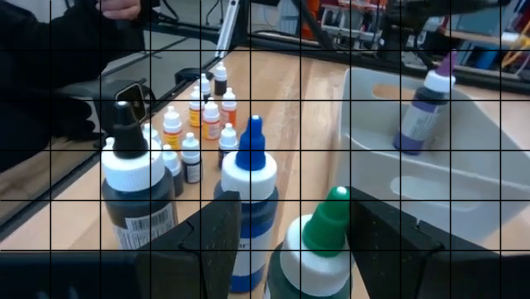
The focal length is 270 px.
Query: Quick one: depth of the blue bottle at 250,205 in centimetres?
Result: 13
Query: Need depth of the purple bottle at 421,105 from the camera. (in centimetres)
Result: 30
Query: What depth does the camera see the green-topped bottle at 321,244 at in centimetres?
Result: 9
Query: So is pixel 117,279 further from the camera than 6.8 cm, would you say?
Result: no
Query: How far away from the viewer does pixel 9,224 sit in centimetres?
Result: 20
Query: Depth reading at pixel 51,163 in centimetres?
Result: 51
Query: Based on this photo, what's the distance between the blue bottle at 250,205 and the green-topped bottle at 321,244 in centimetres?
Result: 5
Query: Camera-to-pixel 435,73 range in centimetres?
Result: 29
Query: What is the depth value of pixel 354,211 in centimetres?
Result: 9
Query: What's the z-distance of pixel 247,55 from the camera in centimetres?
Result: 60
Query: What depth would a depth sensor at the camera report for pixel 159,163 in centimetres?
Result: 13
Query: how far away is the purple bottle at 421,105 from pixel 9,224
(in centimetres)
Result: 39
